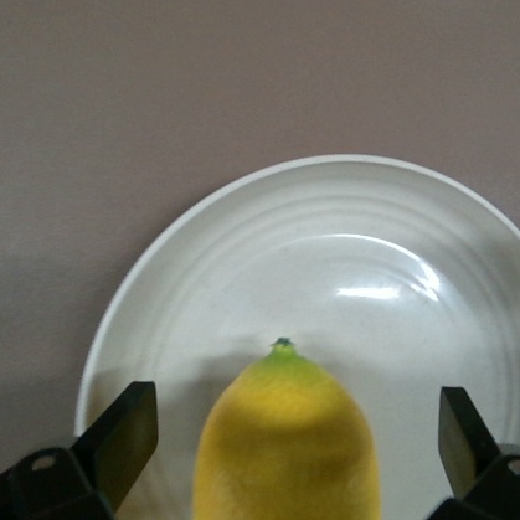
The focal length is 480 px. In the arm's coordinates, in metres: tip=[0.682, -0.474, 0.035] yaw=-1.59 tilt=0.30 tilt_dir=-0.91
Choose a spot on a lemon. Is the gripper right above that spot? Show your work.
Lemon: at (284, 446)
Where the gripper would land: (298, 409)
Offset right in the image: about -0.007 m
Offset up in the image: about -0.005 m
Image right, in the arm's axes = (cos(yaw), sin(yaw)) = (cos(-1.59), sin(-1.59)) = (-0.019, -1.000)
Image up, in the arm's axes = (-sin(yaw), cos(yaw)) = (1.000, -0.019)
Move = offset right * image right + offset up * image up = -0.007 * (-0.019, -1.000) + (-0.005) * (1.000, -0.019) = (-0.005, 0.007) m
Target = tip + move = (0.682, -0.474) + (-0.005, 0.007) = (0.677, -0.467) m
Distance to move = sqrt((-0.005)^2 + 0.007^2) = 0.009 m
Lined up (within 0.02 m)? 0.009 < 0.02, so yes
